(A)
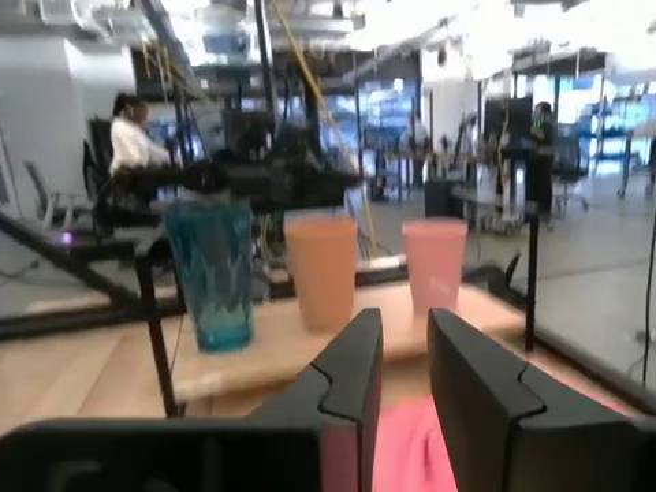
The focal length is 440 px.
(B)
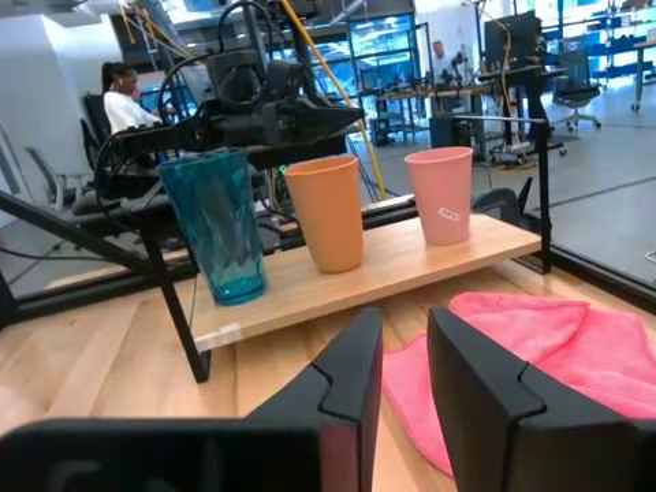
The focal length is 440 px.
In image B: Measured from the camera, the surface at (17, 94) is four hundred seventy-two centimetres away.
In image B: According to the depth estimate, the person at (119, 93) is three hundred thirty-six centimetres from the camera.
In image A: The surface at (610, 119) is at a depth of four hundred sixty-five centimetres.
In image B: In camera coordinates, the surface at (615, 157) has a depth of three hundred eighty-two centimetres.
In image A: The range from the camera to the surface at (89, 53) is four hundred eighty-eight centimetres.
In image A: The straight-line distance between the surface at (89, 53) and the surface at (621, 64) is five hundred sixty-nine centimetres.
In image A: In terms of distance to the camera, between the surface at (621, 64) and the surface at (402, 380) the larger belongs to the surface at (621, 64).
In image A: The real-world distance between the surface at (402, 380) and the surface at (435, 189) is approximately four hundred fifty-two centimetres.
